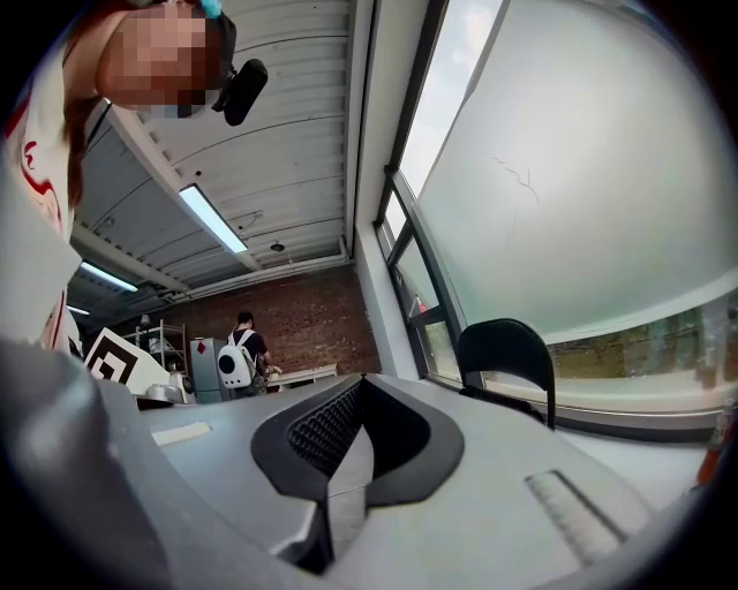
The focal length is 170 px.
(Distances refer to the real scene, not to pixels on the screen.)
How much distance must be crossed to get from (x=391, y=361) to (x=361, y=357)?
39.94 inches

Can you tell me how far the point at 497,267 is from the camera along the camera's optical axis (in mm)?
768

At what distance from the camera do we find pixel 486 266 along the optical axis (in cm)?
84.4

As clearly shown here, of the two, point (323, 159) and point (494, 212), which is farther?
point (323, 159)

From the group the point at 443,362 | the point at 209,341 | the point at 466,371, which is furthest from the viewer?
the point at 209,341

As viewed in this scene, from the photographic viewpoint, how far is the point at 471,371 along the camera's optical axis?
0.618m

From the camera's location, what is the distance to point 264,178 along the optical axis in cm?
151.6

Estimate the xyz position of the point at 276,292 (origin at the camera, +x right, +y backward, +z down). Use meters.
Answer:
(-1.650, -3.060, -0.006)

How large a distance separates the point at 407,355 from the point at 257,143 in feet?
8.719

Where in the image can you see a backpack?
(239, 360)

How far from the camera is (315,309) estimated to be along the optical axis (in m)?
3.063

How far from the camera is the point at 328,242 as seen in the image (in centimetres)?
305.6

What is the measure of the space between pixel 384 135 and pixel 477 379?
202.4 centimetres

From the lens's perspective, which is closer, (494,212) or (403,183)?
(494,212)

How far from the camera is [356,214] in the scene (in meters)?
2.161

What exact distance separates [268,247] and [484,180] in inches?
117.58

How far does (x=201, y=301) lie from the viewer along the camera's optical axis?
2.827 m

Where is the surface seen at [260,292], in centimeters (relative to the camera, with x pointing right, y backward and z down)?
(-197.9, -302.5, -0.6)
